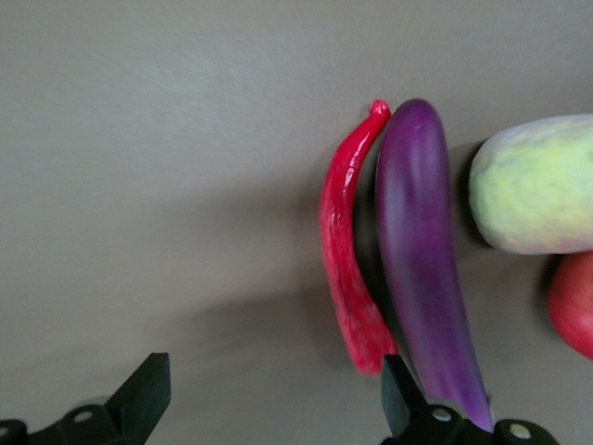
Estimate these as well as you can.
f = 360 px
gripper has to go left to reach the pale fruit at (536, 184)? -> no
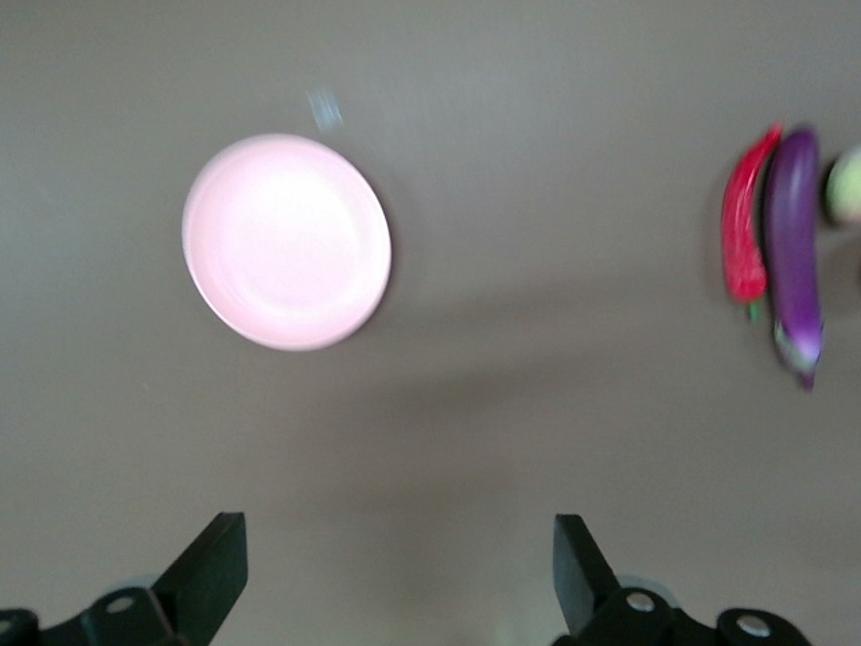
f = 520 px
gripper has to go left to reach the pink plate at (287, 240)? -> yes
